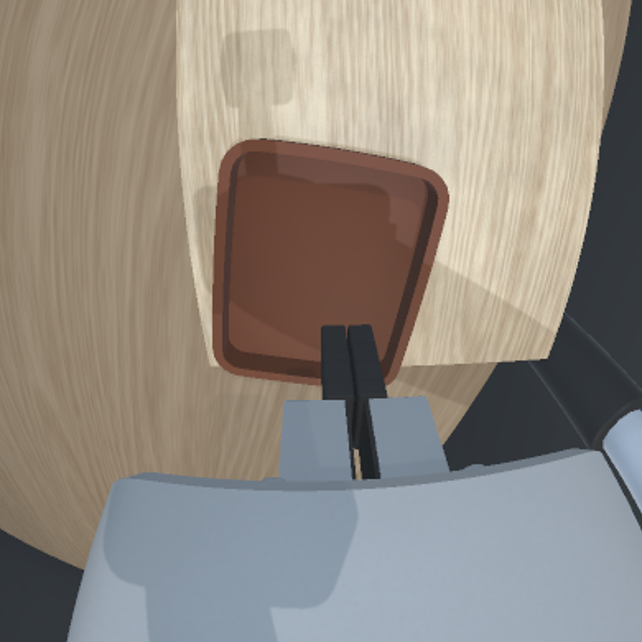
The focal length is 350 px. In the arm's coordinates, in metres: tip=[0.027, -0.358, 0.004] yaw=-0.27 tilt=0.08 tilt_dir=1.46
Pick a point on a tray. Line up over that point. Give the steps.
Tray: at (318, 254)
Going straight down, the gripper lands at: (333, 255)
Error right in the image ≈ -0.009 m
Error up in the image ≈ 0.001 m
Image right, in the arm's axes = (cos(yaw), sin(yaw)) = (cos(-0.27), sin(-0.27)) = (0.964, -0.267)
Image up, in the arm's axes = (-sin(yaw), cos(yaw)) = (0.267, 0.964)
Move = error right × image right + error up × image up = -0.009 × (0.964, -0.267) + 0.001 × (0.267, 0.964) = (-0.008, 0.003) m
Target = tip + move = (0.027, -0.358) + (-0.008, 0.003) = (0.019, -0.355) m
Distance to move = √((-0.008)² + 0.003²) = 0.009 m
Lined up to begin with (within 0.02 m)? 0.009 < 0.02, so yes
